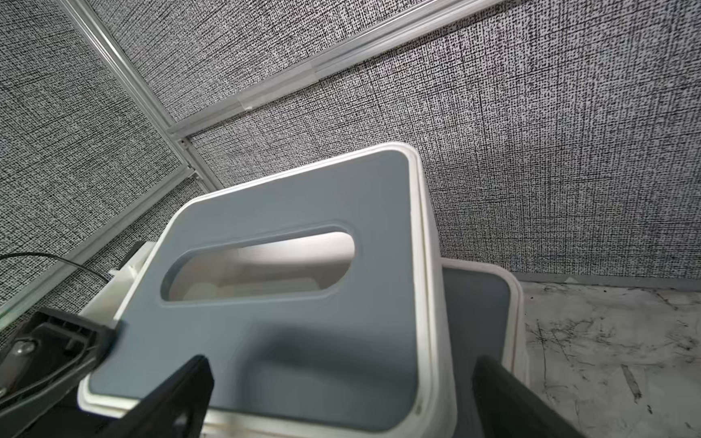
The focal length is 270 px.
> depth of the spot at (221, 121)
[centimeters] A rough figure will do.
About 64 centimeters.
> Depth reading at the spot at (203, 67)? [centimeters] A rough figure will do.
About 56 centimeters.
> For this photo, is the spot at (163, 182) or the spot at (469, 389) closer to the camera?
The spot at (469, 389).
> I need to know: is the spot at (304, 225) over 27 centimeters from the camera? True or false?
False.
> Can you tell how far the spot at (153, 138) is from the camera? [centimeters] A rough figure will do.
About 67 centimeters.
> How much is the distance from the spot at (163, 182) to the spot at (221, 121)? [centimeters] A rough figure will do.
About 22 centimeters.
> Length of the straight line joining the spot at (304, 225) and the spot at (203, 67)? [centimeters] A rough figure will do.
About 58 centimeters.
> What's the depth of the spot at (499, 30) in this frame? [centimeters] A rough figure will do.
About 37 centimeters.
